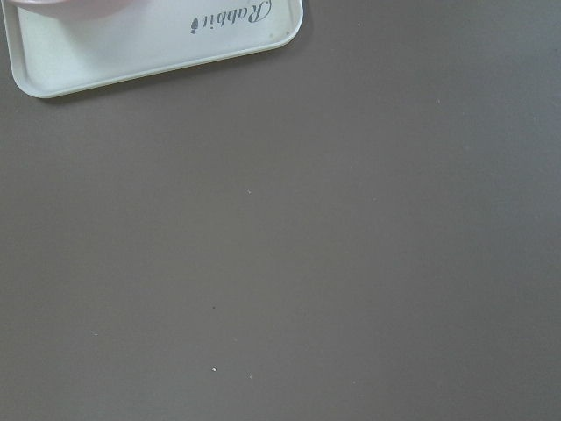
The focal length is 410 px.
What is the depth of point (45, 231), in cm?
42.4
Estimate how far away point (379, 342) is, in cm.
40.1
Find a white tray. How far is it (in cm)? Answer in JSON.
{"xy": [158, 40], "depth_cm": 42.2}
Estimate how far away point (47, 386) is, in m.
0.416
